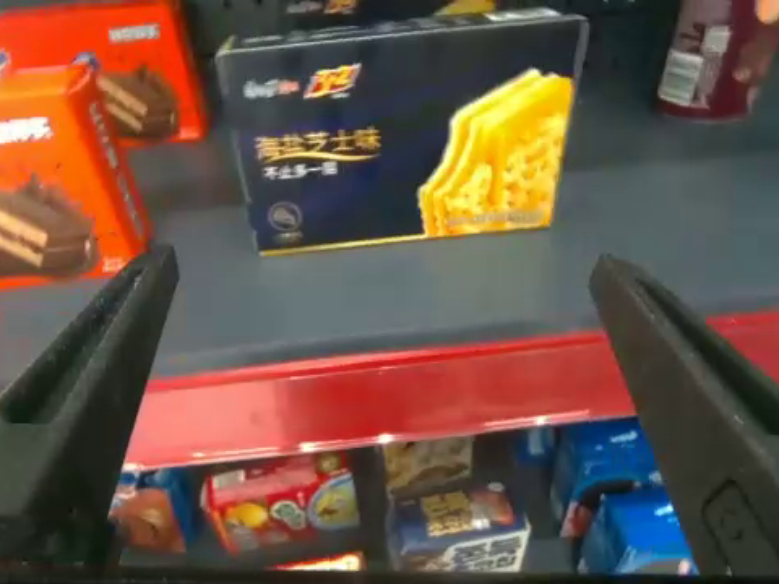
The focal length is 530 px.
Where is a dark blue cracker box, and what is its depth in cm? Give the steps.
Pixel: (460, 528)
Opposite edges: (391, 527), (529, 527)
Size in the image = 529 - 391 = 138 px
Real size ≈ 11.1 cm
Distance from the camera = focal length * real size / size in the image = 530 * 11.1 / 138 = 42.6 cm
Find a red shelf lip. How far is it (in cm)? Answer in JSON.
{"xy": [372, 398], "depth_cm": 23.6}
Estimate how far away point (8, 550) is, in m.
0.060
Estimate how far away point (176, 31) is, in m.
0.377
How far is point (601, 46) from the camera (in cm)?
45.9
